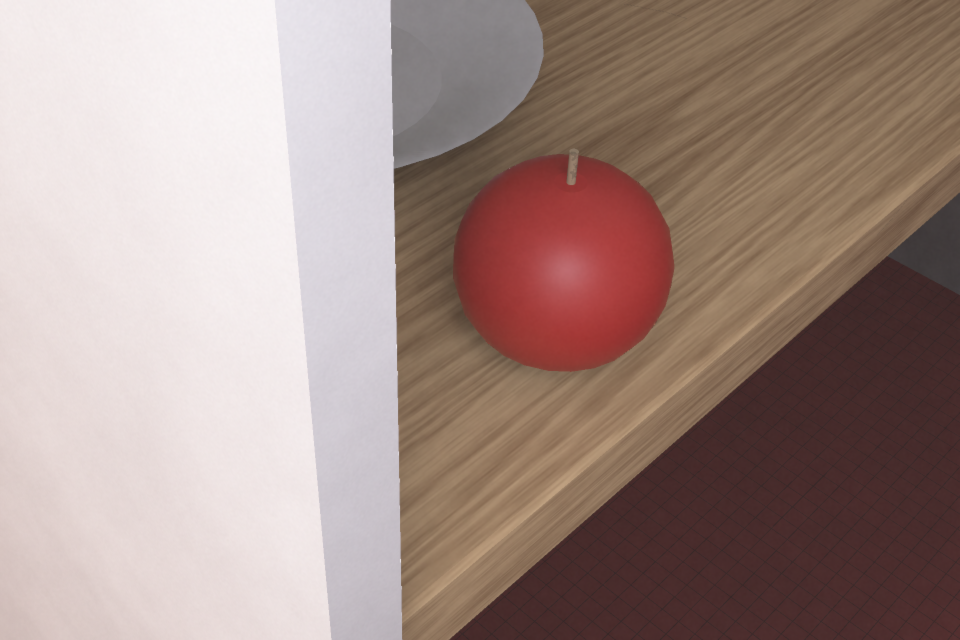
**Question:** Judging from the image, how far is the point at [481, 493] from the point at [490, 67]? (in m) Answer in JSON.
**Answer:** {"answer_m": 0.188}

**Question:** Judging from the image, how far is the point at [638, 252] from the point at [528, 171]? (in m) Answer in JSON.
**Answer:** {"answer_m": 0.038}

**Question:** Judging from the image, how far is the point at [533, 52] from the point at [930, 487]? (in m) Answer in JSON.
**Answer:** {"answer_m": 1.099}

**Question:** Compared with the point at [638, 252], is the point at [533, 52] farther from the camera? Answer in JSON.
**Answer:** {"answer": true}

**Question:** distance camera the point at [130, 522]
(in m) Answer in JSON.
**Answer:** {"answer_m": 0.327}

